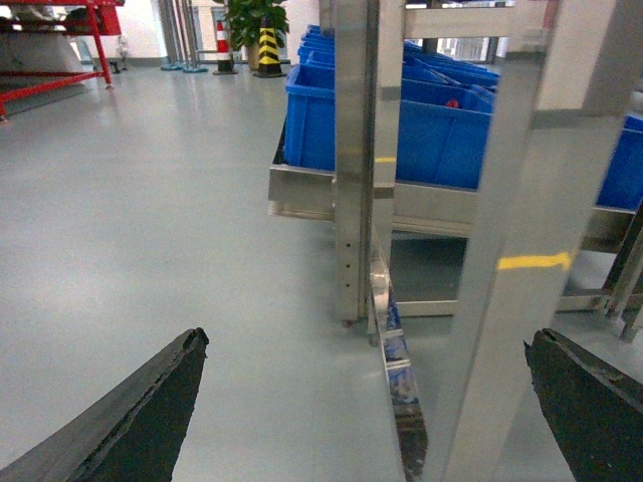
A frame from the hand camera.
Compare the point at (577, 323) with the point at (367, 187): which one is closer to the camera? the point at (367, 187)
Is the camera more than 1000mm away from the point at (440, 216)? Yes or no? no
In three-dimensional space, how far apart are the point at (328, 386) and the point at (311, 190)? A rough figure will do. ~392mm
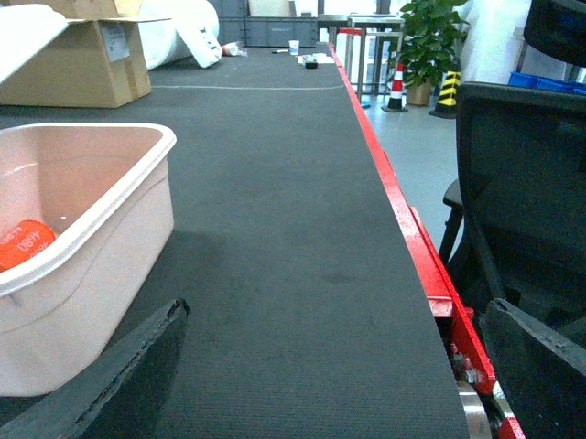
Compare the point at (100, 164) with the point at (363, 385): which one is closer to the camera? the point at (363, 385)
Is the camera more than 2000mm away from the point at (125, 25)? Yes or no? no
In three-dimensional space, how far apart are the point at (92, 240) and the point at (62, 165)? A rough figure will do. ~267mm
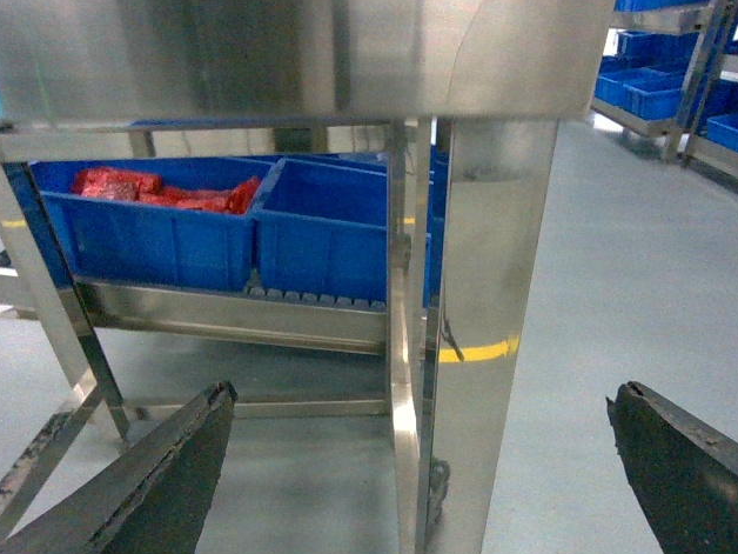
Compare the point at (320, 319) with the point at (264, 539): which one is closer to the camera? the point at (264, 539)
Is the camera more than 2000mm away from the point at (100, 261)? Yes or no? no
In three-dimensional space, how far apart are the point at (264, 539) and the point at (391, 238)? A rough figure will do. ~563mm
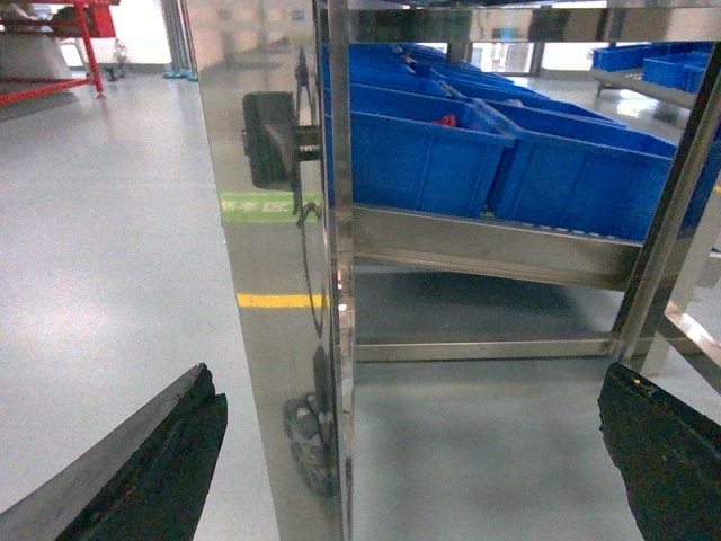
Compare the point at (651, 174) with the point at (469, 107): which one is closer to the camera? the point at (651, 174)
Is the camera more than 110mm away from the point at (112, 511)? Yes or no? no
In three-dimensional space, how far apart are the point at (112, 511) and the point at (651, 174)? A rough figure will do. ~991mm
